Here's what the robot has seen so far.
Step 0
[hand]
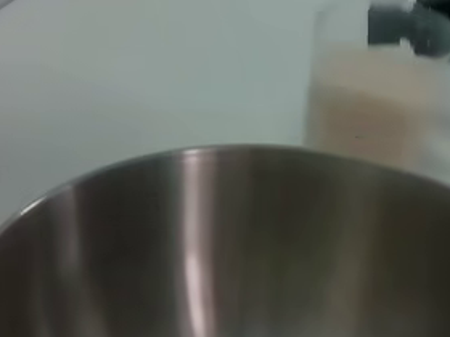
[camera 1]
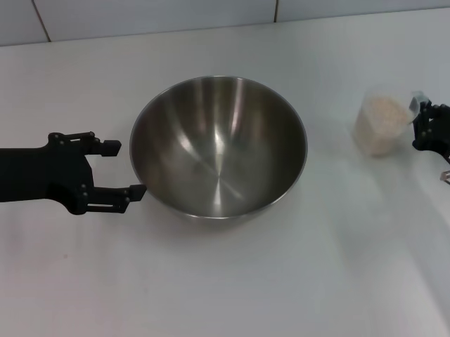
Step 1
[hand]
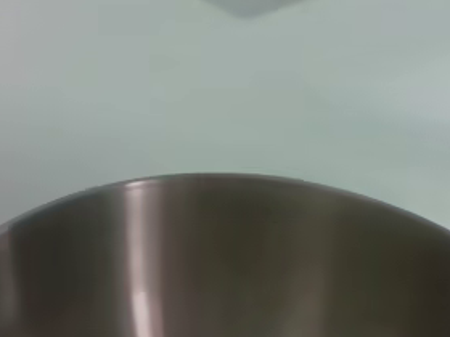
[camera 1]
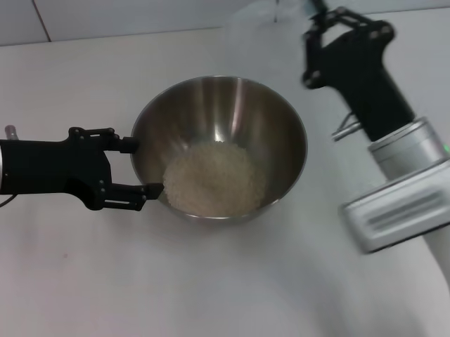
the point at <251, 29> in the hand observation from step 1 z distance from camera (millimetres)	692
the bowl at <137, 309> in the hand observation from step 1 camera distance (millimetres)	385
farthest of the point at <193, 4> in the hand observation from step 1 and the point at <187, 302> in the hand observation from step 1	point at <193, 4> in the hand observation from step 1
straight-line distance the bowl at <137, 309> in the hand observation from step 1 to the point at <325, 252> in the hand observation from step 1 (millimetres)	78
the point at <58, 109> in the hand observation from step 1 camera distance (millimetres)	584
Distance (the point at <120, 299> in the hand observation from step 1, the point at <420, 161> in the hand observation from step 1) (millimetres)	244
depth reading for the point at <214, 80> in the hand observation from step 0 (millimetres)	625
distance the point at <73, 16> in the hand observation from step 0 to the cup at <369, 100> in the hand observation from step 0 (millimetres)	275
